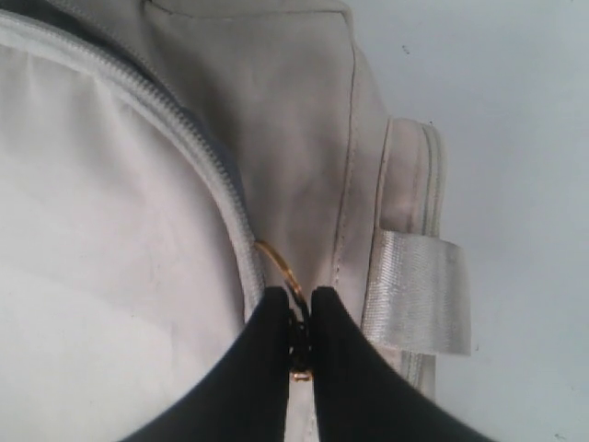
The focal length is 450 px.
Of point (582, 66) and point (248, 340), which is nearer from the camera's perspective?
point (248, 340)

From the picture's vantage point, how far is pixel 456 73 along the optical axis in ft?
1.011

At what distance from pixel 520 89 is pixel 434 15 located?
3.03 inches

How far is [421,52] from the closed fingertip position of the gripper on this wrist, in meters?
0.248

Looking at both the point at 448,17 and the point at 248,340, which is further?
the point at 448,17

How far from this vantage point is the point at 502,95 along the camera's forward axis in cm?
30.2

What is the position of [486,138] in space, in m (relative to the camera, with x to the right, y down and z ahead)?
(0.125, -0.040, 0.295)

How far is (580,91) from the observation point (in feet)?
0.991

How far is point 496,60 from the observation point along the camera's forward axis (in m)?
0.308

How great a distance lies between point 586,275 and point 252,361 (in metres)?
0.268

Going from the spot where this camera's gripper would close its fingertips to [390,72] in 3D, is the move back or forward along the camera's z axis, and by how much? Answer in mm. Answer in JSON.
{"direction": "forward", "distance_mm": 188}

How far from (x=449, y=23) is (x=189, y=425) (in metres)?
0.319

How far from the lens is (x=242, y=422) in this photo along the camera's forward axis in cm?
6.2

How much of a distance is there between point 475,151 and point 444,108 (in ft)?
0.116

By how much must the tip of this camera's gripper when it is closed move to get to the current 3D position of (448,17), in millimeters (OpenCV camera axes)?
(106, -158, 196)

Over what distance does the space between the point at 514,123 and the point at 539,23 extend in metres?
0.077

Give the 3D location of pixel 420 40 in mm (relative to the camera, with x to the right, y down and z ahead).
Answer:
(88, -110, 313)

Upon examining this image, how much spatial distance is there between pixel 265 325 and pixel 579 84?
0.993 feet

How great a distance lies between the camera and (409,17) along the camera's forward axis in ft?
1.038

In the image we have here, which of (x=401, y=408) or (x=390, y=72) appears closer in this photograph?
(x=401, y=408)

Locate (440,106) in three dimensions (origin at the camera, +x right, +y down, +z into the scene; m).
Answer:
(0.098, -0.063, 0.303)

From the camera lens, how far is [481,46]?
1.019 ft

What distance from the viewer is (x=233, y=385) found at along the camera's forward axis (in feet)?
0.249

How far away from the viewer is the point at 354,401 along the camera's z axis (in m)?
0.068
